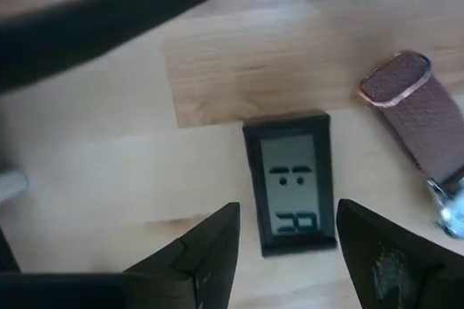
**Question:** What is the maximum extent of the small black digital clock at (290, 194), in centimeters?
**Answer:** 6.2

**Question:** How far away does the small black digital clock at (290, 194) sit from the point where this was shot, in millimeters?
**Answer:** 124

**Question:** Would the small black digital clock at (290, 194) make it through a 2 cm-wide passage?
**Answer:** no

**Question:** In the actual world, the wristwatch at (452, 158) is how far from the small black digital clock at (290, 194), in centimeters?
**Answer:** 6.8

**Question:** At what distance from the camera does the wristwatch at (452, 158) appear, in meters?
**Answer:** 0.117

